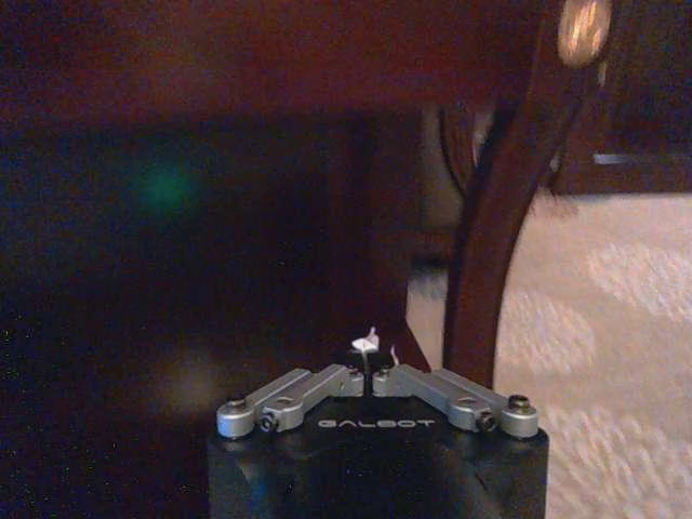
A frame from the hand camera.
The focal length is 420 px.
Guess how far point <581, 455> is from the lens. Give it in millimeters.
about 779 mm

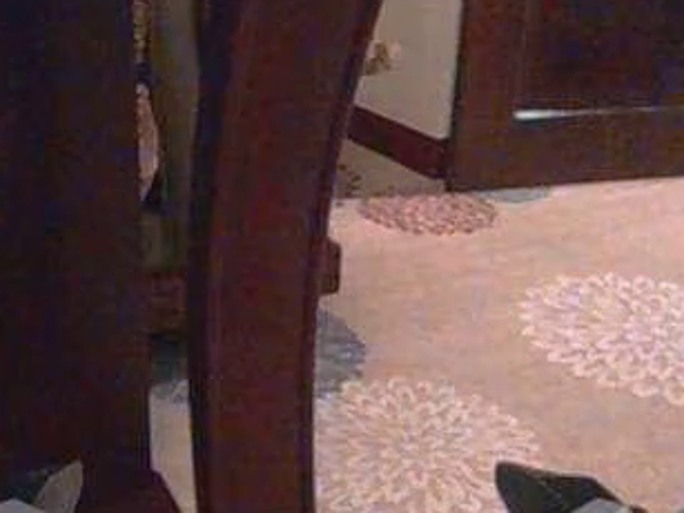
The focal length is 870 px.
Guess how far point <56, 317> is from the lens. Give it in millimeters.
about 760 mm

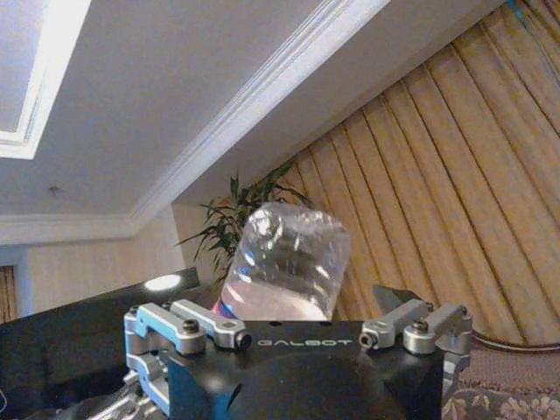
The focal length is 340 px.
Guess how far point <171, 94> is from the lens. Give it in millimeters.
about 2012 mm

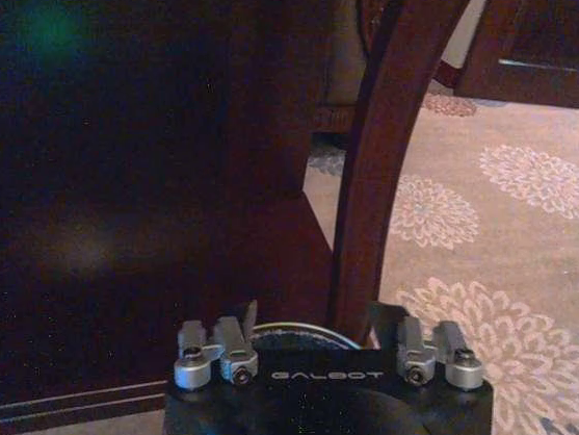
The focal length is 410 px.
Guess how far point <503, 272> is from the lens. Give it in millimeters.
about 922 mm

